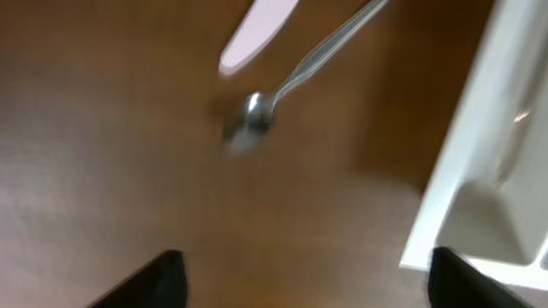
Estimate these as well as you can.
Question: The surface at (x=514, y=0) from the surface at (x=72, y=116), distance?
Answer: Roughly 27 centimeters.

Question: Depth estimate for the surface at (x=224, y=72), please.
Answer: Around 26 centimeters.

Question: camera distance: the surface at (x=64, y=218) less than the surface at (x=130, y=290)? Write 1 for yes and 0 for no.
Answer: 0

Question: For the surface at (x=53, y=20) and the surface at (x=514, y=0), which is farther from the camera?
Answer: The farther one is the surface at (x=53, y=20).

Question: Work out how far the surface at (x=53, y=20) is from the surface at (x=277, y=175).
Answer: Around 17 centimeters.

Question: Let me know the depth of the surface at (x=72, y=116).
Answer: 27 centimeters from the camera.

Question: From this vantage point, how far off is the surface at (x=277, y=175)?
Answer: The surface at (x=277, y=175) sits about 28 centimeters away.

